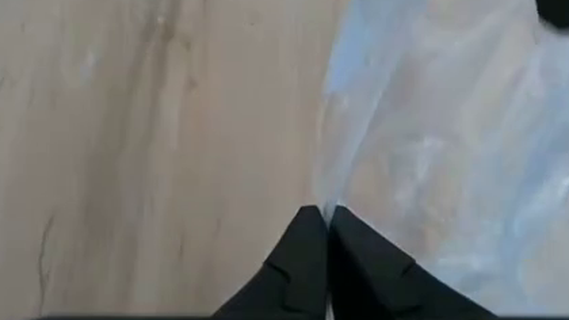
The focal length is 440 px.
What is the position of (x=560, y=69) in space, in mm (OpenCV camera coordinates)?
(164, -54, 260)

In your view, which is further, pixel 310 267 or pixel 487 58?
pixel 487 58

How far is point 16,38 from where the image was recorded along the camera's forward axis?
5.47 inches

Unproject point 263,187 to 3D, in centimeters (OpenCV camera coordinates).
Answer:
(-0.7, 1.0, 15.4)

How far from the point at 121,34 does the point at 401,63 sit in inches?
5.04

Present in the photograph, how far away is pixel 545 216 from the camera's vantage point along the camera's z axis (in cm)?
20.9

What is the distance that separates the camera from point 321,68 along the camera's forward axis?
0.186 metres

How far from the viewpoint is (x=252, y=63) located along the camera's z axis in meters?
0.173

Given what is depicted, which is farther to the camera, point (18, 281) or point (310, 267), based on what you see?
point (18, 281)

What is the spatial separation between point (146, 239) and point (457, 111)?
159mm

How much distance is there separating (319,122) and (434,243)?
67mm

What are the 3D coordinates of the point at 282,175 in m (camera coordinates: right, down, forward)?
(-0.001, 0.006, 0.159)

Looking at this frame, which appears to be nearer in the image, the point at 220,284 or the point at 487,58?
the point at 220,284

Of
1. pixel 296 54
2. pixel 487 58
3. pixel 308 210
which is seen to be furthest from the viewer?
pixel 487 58

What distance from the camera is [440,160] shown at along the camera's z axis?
0.200m

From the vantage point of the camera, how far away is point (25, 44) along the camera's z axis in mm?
139

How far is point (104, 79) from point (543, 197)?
8.03 inches

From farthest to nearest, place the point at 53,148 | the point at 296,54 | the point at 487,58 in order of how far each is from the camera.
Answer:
the point at 487,58 → the point at 296,54 → the point at 53,148

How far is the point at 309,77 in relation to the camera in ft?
0.595

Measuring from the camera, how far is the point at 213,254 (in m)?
0.138

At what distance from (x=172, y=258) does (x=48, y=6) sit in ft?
0.310

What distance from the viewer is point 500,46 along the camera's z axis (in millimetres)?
247
